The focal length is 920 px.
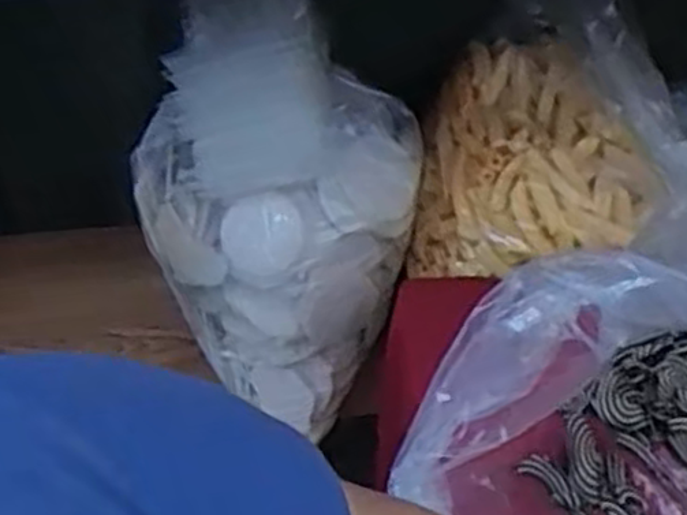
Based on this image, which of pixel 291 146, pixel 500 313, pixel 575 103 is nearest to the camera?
pixel 500 313

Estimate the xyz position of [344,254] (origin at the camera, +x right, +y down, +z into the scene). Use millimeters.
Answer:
(1, -2, 730)

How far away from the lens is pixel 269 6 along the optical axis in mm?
706

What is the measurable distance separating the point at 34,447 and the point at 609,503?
1.439 feet

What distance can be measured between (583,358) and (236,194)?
32.4 cm

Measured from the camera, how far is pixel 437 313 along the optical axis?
2.256ft

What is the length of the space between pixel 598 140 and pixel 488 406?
29.9 centimetres

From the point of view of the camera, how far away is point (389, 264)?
78.7 centimetres

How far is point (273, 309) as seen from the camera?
0.754 metres

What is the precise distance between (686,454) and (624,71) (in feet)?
1.098

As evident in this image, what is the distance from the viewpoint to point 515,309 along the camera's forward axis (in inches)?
19.14

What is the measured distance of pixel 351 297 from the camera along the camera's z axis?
2.508 ft

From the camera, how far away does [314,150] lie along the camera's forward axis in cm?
69.3

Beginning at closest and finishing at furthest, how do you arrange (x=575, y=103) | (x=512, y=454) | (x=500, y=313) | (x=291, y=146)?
1. (x=500, y=313)
2. (x=512, y=454)
3. (x=291, y=146)
4. (x=575, y=103)

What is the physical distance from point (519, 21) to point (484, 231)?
213 mm

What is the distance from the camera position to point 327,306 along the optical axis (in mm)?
759

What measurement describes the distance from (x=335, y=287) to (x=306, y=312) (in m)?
0.032

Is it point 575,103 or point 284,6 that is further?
point 575,103

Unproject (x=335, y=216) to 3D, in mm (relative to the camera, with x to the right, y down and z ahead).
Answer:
(-6, -32, 713)

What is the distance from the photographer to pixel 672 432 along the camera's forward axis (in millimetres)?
593

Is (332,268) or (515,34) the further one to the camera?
(515,34)

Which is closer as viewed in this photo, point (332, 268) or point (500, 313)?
point (500, 313)

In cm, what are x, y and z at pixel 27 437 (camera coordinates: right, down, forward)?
(-7.3, 4.2, 21.5)
